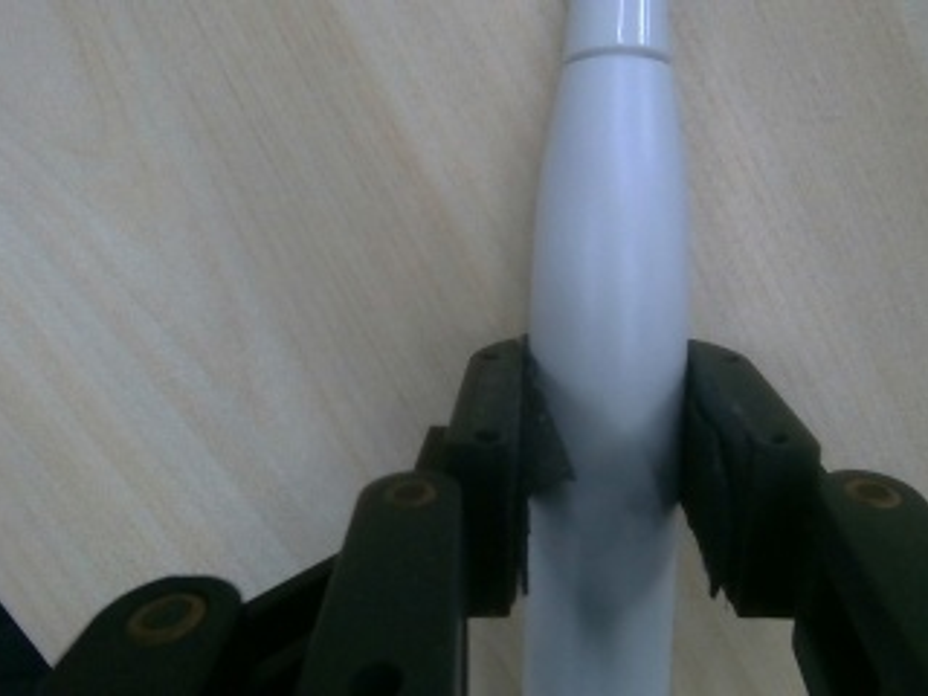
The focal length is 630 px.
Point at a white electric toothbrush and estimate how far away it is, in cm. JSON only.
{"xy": [613, 291], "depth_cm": 8.7}
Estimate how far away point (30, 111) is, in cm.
12.1
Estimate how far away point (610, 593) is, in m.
0.09
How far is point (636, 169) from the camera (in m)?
0.09
